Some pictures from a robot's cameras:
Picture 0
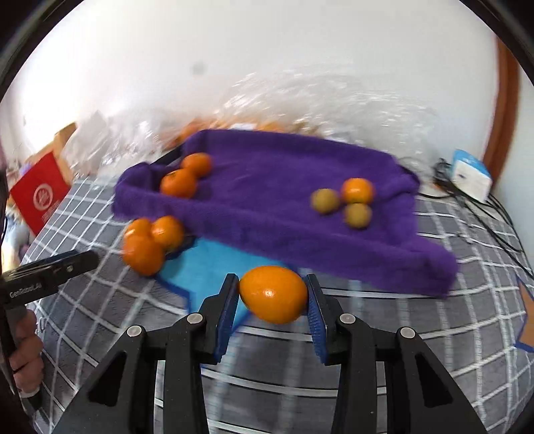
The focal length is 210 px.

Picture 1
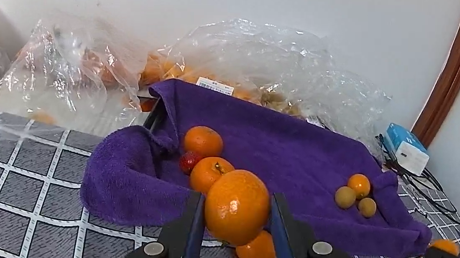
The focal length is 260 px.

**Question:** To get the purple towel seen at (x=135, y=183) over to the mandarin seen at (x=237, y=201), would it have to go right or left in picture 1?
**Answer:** Right.

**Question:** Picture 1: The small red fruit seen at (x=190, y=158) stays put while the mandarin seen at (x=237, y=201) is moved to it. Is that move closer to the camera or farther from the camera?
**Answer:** Farther.

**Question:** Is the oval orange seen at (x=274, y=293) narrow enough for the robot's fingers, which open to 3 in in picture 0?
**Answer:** Yes.

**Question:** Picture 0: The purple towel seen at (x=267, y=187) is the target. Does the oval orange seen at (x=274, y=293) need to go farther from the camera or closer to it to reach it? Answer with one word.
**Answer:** Farther.

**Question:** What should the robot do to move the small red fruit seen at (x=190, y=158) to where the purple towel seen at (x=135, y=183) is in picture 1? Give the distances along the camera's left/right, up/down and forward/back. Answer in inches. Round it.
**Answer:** 1 in left, 0 in down and 3 in back.

